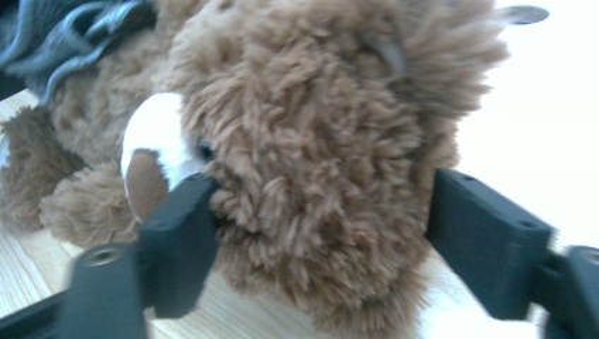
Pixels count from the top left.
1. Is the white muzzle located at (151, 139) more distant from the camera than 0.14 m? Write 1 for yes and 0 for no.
0
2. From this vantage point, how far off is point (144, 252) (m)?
0.064 m
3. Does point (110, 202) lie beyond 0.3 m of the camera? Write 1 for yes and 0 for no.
0
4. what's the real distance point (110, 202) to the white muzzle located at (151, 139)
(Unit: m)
0.073 m
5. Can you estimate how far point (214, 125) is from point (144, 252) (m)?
0.038 m
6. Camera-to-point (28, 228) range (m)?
0.214 m
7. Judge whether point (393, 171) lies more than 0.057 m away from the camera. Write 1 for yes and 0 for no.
1
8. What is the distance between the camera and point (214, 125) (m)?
0.086 m
